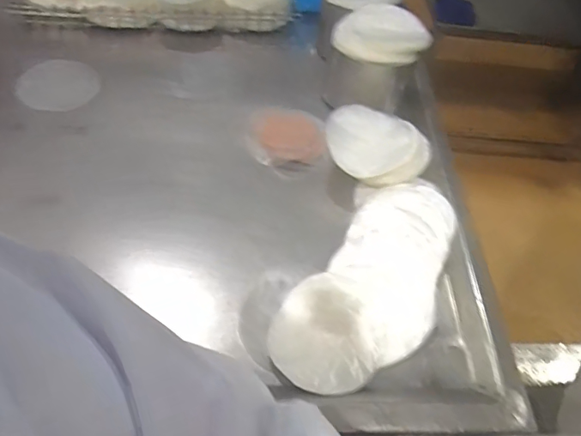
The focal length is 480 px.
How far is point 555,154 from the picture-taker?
1.946 metres

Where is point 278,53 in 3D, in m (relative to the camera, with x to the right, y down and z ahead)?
(-0.023, -0.312, 0.907)

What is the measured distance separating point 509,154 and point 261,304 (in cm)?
175.3

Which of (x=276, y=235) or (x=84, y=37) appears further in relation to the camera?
(x=84, y=37)

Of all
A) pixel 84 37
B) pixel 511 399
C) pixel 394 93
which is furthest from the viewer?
pixel 84 37

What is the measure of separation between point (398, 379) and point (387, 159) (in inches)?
11.79

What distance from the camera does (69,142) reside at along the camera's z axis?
715mm

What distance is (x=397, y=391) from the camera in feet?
1.697

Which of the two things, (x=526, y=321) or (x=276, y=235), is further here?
(x=526, y=321)

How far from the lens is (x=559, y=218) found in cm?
182.2

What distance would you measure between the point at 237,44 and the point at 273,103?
18.4cm

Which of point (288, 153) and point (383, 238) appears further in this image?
point (288, 153)

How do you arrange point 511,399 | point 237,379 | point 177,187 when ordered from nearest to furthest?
point 237,379 → point 511,399 → point 177,187

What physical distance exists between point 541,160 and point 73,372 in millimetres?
2119

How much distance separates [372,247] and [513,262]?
4.220 feet

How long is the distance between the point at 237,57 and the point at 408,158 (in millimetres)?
382

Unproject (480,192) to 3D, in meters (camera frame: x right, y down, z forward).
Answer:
(0.755, -0.101, 1.902)

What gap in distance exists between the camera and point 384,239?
599 millimetres

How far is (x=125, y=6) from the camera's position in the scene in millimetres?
825

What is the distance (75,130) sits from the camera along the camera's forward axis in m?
0.716

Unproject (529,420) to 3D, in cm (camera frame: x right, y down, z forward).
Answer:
(25.1, 21.3, 50.2)

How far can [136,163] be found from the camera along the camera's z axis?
709 mm

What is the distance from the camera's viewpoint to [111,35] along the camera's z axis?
2.947 feet
